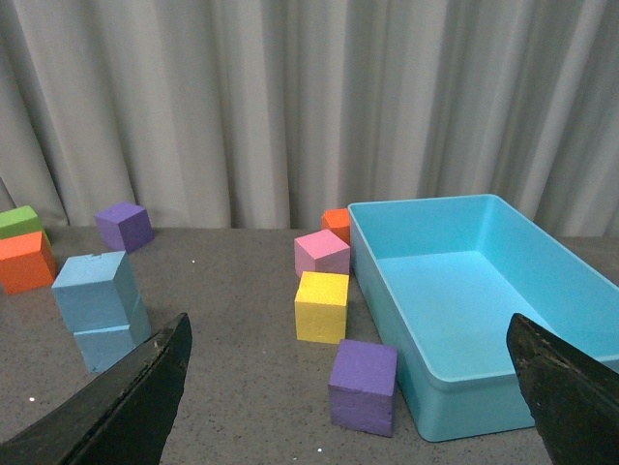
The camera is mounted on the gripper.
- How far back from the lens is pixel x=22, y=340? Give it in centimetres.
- Pixel x=22, y=340 sits 47.4 cm from the camera.
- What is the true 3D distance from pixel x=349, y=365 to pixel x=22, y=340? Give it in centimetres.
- distance from pixel x=349, y=365 to pixel x=22, y=340 is roughly 41.0 cm
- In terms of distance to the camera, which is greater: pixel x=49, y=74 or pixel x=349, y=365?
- Measured from the camera, the farther of pixel x=49, y=74 and pixel x=349, y=365 is pixel x=49, y=74.
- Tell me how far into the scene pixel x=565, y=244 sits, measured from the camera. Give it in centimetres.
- The camera sees pixel x=565, y=244 at a depth of 66.0 cm.
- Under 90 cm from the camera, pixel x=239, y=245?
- yes
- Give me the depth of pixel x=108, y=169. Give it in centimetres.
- The depth of pixel x=108, y=169 is 65.4 cm.
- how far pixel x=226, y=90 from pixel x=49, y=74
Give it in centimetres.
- The real-world distance between pixel x=226, y=90 and pixel x=49, y=74 is approximately 25.7 cm.
